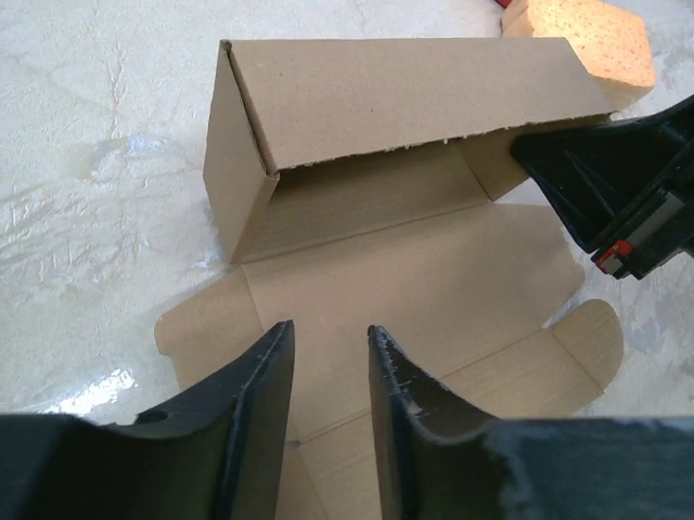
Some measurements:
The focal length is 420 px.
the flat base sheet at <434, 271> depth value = 26cm
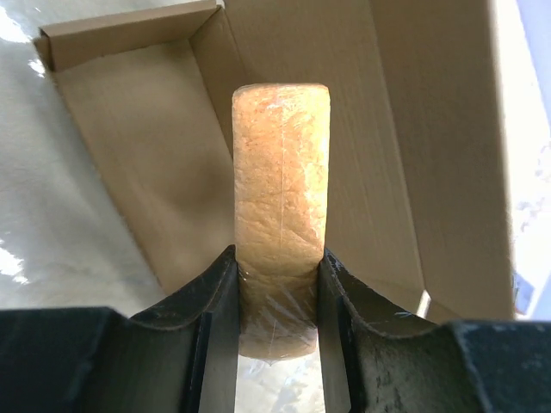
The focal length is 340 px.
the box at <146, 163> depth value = 23cm
